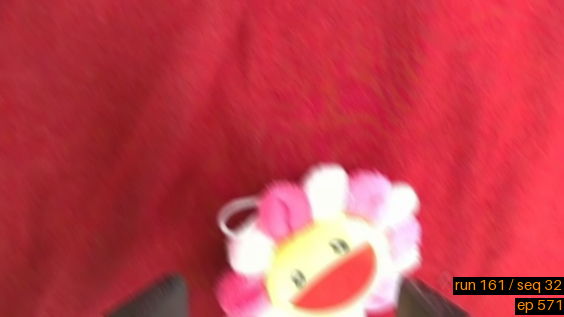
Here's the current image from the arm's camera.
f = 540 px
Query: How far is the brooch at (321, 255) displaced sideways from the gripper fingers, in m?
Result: right by 0.009 m
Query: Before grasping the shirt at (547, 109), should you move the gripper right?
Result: yes
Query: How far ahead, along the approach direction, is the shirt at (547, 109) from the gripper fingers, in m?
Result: 0.065 m
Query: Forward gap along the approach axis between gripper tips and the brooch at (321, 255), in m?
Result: 0.014 m
